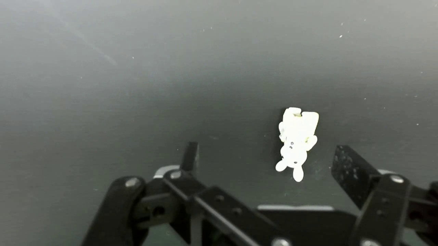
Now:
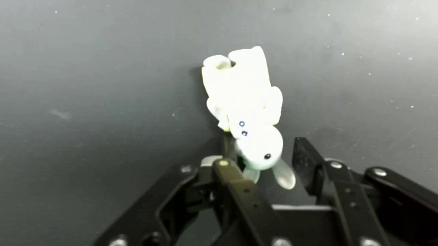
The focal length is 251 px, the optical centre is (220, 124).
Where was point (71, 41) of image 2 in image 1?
[219, 104]
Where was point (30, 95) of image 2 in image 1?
[202, 128]
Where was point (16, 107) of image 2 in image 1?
[196, 133]
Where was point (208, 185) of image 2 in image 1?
on the gripper
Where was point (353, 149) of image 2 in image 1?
[373, 148]
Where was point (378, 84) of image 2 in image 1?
[392, 111]
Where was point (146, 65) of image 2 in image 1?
[252, 111]
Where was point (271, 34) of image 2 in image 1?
[320, 90]
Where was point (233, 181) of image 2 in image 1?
on the gripper
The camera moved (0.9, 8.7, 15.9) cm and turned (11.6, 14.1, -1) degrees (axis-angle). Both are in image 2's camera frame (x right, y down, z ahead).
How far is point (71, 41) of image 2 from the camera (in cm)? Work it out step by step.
Same point in image 1: (219, 104)
Lens distortion: small
Corrected for the turn = (219, 104) rotated by (-11.6, -14.1, 1) degrees = (155, 155)
Parallax in y = 155 - 41 = 114 px
Pixels from centre = 155 - 124 = 31 px
Depth = (focal length * move down - pixels from centre * move ahead) / parallax = (251 * 8.7 - 31 * 15.9) / 114 = (2183.7 - 492.9) / 114 = 1690.8 / 114 = 14.8 cm
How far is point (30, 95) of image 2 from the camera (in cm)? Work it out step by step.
Same point in image 1: (202, 128)
Lens distortion: small
Corrected for the turn = (202, 128) rotated by (-11.6, -14.1, 1) degrees = (135, 181)
Parallax in x = 135 - 30 = 105 px
Pixels from centre = 135 - 220 = -85 px
Depth = (focal length * move right - pixels from centre * move ahead) / parallax = (251 * 0.9 - (-85) * 15.9) / 105 = (225.9 - (-1351.5)) / 105 = 1577.4 / 105 = 15.0 cm
